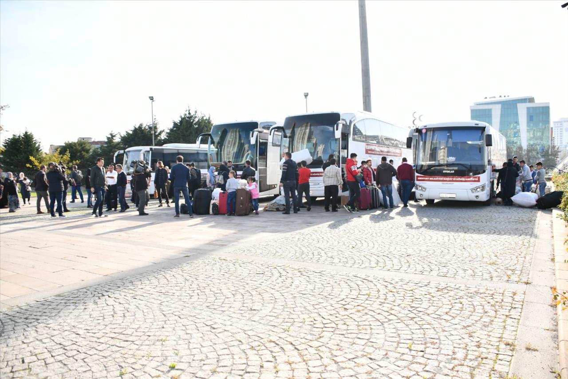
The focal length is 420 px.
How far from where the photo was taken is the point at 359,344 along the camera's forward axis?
3.62m

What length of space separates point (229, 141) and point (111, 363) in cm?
1647

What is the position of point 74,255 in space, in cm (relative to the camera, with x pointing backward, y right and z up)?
(-796, -392, -124)

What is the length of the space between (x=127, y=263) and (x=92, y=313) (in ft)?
8.29

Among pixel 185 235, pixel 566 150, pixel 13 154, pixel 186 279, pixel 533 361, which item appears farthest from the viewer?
pixel 13 154

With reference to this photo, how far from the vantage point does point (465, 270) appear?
19.3ft

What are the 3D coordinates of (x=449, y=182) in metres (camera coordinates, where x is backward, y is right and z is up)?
(-14.40, 5.60, 0.24)

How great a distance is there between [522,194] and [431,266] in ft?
33.5

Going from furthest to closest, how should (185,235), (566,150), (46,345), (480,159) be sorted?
1. (566,150)
2. (480,159)
3. (185,235)
4. (46,345)

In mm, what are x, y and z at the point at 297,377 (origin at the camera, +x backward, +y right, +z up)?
(-3107, 96, -1370)

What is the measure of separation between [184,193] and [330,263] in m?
8.27

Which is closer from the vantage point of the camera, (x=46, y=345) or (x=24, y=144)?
(x=46, y=345)

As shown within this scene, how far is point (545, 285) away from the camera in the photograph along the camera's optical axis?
16.9 ft

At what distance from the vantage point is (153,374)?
319 cm

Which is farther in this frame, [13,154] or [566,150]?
[13,154]

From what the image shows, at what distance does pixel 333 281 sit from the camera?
5551 millimetres

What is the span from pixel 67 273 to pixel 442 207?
41.1 feet

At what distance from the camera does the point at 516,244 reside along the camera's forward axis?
7727mm

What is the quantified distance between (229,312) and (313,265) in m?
2.26

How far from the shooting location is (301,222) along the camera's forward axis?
11.8m

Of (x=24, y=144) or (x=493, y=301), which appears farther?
(x=24, y=144)

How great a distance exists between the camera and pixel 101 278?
6.13 metres

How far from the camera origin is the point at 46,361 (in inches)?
138
